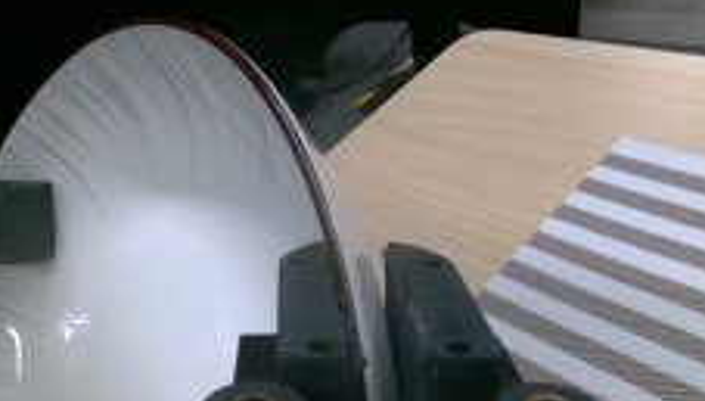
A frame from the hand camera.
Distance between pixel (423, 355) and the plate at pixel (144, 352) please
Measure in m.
0.127 m
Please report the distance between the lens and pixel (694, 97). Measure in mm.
393 mm
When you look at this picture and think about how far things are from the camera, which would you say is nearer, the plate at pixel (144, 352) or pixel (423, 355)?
pixel (423, 355)
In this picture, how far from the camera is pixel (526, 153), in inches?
15.5 in
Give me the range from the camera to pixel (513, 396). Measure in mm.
71 mm
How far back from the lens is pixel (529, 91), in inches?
17.3 in
